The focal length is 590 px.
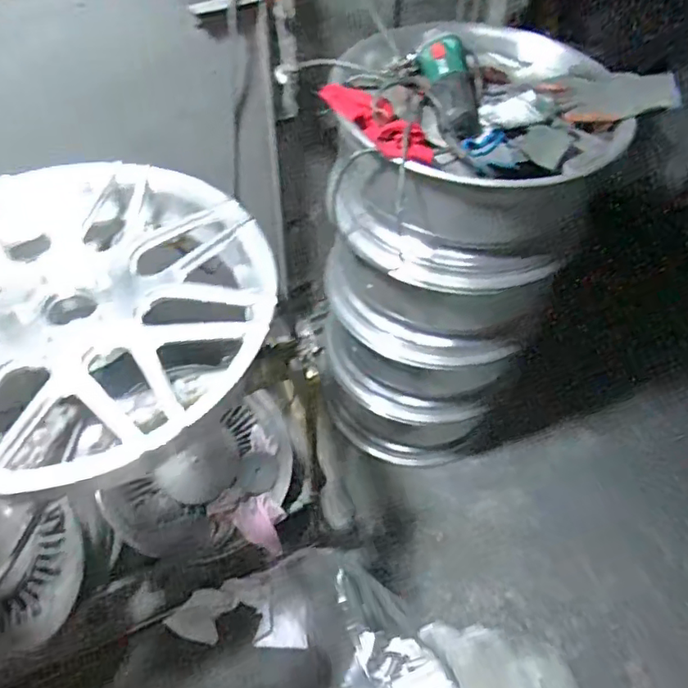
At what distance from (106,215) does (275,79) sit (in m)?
0.394

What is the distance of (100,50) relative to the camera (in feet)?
3.096

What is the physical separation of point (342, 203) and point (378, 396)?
48.3cm

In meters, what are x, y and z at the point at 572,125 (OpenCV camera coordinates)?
(0.346, -0.330, 0.887)

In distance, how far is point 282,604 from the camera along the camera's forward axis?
116.5 cm

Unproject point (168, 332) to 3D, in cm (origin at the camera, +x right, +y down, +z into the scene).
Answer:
(-20.8, -1.3, 69.4)

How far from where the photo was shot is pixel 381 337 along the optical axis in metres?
1.189

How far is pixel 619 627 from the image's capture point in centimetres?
116.7

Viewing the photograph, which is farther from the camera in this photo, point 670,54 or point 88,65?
point 670,54

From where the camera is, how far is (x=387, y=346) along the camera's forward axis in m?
1.200

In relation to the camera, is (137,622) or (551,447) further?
(551,447)

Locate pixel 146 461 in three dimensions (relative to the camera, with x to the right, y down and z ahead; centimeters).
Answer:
(-36.3, 21.5, 107.6)

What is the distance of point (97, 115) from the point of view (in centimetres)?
103.0

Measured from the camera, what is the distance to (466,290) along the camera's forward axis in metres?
1.007

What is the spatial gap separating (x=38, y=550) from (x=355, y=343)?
2.252ft

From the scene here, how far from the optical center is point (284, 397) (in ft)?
3.676

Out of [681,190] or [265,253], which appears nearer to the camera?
[265,253]

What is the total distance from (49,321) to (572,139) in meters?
0.781

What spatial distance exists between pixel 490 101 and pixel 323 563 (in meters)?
0.885

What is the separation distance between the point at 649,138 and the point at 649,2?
1.134ft

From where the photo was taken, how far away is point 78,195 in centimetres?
81.9

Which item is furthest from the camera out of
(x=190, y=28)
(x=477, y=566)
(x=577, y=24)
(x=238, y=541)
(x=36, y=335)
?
(x=577, y=24)

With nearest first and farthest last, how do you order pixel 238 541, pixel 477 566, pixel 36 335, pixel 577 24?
pixel 36 335, pixel 238 541, pixel 477 566, pixel 577 24
